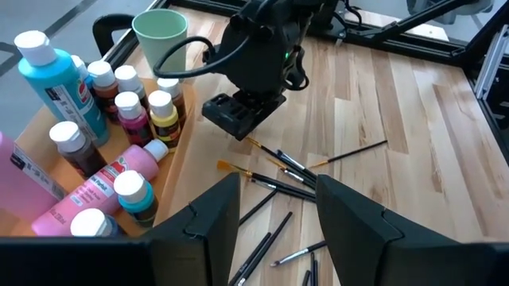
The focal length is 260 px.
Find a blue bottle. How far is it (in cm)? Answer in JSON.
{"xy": [46, 67], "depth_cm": 26.6}
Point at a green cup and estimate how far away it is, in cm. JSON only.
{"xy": [160, 25], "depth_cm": 42.9}
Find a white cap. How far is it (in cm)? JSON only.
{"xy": [33, 44], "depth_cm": 25.0}
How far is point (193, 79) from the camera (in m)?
0.486
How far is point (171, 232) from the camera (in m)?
0.060
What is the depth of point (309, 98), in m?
0.493
